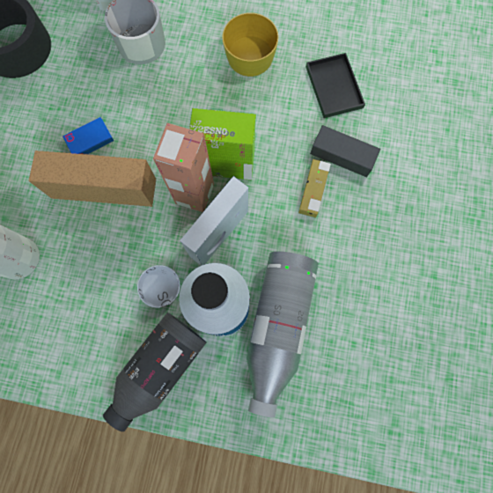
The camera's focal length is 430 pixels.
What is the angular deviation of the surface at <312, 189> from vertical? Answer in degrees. 90
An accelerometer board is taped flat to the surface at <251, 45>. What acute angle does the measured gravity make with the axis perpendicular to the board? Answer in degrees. 0
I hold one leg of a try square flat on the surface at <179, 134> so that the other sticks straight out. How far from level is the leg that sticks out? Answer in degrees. 90
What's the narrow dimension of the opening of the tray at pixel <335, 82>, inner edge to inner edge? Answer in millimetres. 53
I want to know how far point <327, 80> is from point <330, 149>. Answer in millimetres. 115
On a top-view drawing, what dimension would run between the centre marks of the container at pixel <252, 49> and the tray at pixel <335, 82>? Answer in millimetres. 124
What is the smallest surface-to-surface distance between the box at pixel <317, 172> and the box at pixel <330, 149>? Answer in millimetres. 9
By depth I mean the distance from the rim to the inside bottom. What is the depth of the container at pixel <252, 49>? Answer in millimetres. 37
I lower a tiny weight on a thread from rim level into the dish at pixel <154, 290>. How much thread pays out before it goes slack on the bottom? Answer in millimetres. 12
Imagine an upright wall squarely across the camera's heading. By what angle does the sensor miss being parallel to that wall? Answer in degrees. 77
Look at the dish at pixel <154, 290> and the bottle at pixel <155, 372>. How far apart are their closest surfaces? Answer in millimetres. 11
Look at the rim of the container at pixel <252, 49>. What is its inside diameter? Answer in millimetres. 71
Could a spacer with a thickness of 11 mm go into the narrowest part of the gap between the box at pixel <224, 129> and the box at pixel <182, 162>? No
